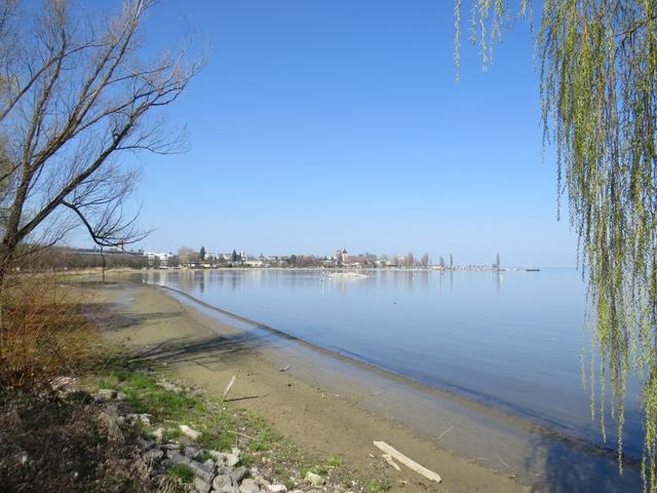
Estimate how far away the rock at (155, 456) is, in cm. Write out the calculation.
Endpoints: (143, 457), (164, 453)
Physical size ≈ 26.8 cm
Size in pixels = √((164 - 143)² + (457 - 453)²) = 21 px
Focal length ≈ 460 px
Distance = focal length × physical size / size in pixels = 460 × 26.8 / 21 = 587.0 cm
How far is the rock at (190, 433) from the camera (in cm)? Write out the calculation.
Endpoints: (178, 426), (199, 437)
Physical size ≈ 40.3 cm
Size in pixels = √((199 - 178)² + (437 - 426)²) = 24 px
Distance = focal length × physical size / size in pixels = 460 × 40.3 / 24 = 772.4 cm
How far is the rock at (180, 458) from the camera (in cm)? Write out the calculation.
Endpoints: (167, 455), (191, 459)
Physical size ≈ 32.6 cm
Size in pixels = √((191 - 167)² + (459 - 455)²) = 24 px
Distance = focal length × physical size / size in pixels = 460 × 32.6 / 24 = 624.8 cm
